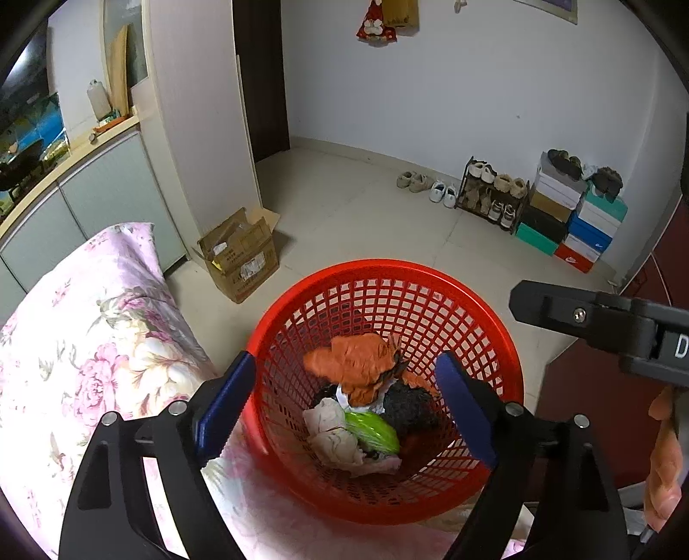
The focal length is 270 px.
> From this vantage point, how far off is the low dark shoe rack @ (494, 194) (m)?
Around 1.29 meters.
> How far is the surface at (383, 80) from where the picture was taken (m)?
About 1.34 meters.
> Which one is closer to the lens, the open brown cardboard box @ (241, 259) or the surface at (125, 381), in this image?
The surface at (125, 381) is in front.
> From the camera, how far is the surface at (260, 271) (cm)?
I'd say 104 centimeters.
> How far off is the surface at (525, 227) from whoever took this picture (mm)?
That's 1241 millimeters.
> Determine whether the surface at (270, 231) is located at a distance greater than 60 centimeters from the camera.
Yes
